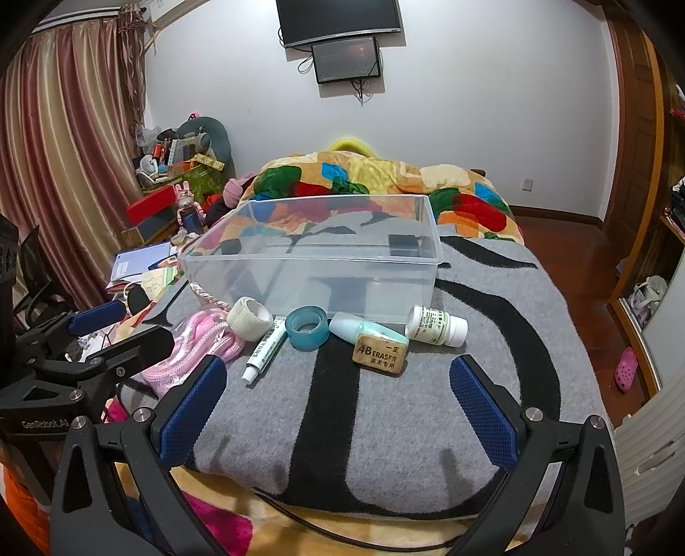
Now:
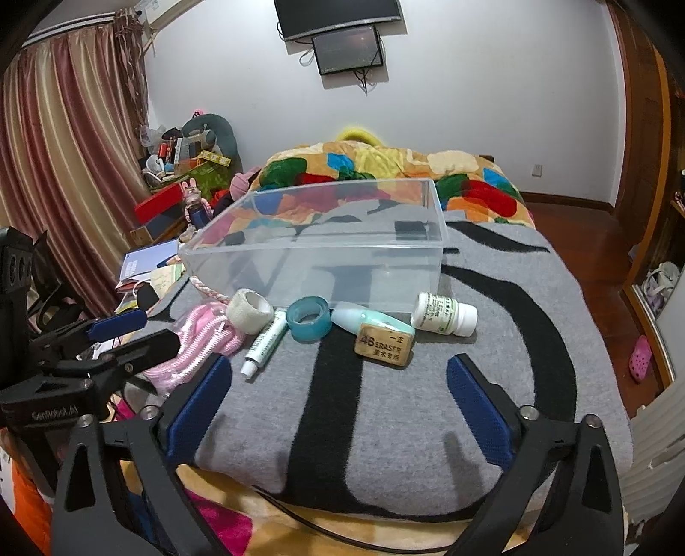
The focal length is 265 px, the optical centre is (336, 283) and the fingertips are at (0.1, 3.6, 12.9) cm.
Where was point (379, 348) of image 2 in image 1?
[376, 357]
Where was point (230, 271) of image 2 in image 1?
[226, 279]
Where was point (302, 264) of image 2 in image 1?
[298, 275]
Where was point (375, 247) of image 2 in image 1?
[370, 260]
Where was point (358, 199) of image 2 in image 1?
[351, 210]
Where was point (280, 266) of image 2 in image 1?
[277, 275]
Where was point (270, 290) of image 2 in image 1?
[267, 298]
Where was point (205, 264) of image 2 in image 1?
[202, 271]
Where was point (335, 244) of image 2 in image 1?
[331, 256]
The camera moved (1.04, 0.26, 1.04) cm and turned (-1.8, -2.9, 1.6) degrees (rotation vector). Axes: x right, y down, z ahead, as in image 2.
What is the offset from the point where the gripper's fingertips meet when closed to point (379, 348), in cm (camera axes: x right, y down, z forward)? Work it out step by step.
Match in image 1: (376, 357)
Lens distortion: small
Corrected for the turn = (376, 357) rotated by (1.8, 2.9, -1.6) degrees = (391, 347)
Shift in x = 391 − 379 = 12 px
Pixels from centre = 391 − 336 = 55 px
Depth = (focal length × move right − pixels from centre × move ahead) / shift = (265 × 1.04 − 55 × 1.04) / 12 = (275.6 − 57.2) / 12 = 218.4 / 12 = 18.2 cm
Right of the camera ≈ 3.1 cm
Down from the camera ≈ 4.6 cm
Offset = (right, down, depth) − fingertips = (3.1, 4.6, 18.2) − (0.1, 3.6, 12.9) = (3.0, 1.0, 5.3) cm
Between the fingers? no
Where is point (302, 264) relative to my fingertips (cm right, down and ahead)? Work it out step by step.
Match in image 1: (298, 275)
Lens distortion: small
Corrected for the turn = (298, 275) rotated by (1.8, 2.9, -1.6) degrees = (311, 268)
Shift in x = 311 − 302 = 9 px, too small to triangulate
Depth by eye ≈ 21.9 cm
Right of the camera = (x − centre x) × depth / focal length = (302 − 336) × 21.9 / 265 = -2.8 cm
Down from the camera = (y − centre y) × depth / focal length = (264 − 283) × 21.9 / 265 = -1.6 cm
Offset = (right, down, depth) − fingertips = (-2.8, -1.6, 21.9) − (0.1, 3.6, 12.9) = (-2.9, -5.2, 9.0) cm
Between the fingers? no
